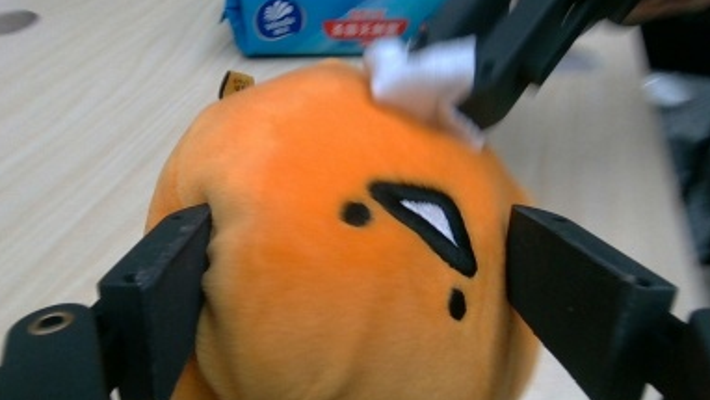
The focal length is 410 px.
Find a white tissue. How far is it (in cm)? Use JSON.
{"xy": [422, 79], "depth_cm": 10.0}
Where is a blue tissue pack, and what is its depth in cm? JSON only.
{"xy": [294, 15], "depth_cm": 28.4}
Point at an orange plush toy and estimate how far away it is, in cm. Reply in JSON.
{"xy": [365, 330], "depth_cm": 7.0}
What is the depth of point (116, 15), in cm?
36.3
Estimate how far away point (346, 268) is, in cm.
7.4
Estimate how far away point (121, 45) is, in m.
0.33
